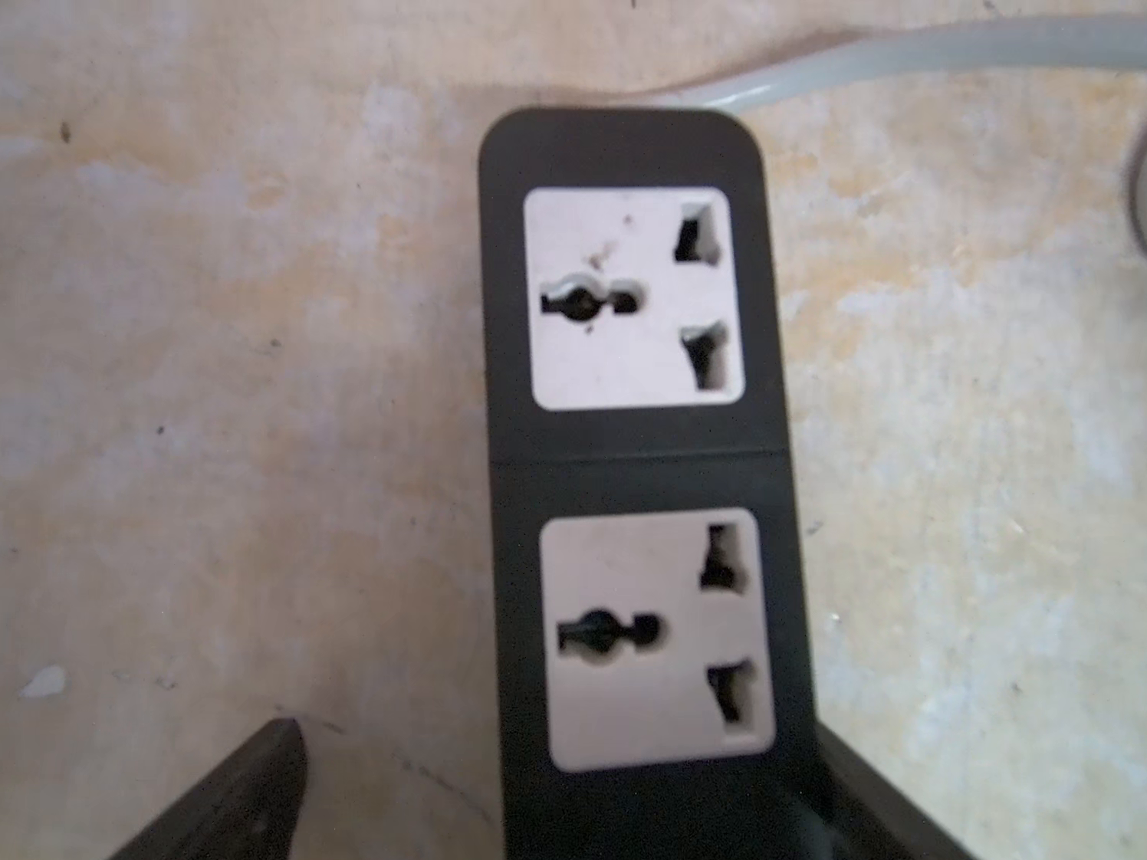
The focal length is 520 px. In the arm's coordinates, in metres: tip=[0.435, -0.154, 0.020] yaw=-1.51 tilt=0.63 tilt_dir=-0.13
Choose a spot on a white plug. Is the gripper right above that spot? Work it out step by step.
White plug: at (630, 253)
Spot straight below the gripper: (539, 746)
Gap right in the picture: about 0.013 m
Gap up in the picture: about 0.079 m
Picture right, in the arm's axes = (cos(yaw), sin(yaw)) = (cos(-1.51), sin(-1.51)) = (0.061, -0.998)
Picture up, in the arm's axes = (-sin(yaw), cos(yaw)) = (0.998, 0.061)
Move = gap right * picture right + gap up * picture up = 0.013 * (0.061, -0.998) + 0.079 * (0.998, 0.061) = (0.080, -0.008) m
Target = tip + move = (0.435, -0.154) + (0.080, -0.008) = (0.515, -0.162) m
Length of the move = sqrt(0.080^2 + (-0.008)^2) = 0.080 m
Lined up (within 0.02 m)? 0.080 >= 0.02, so no
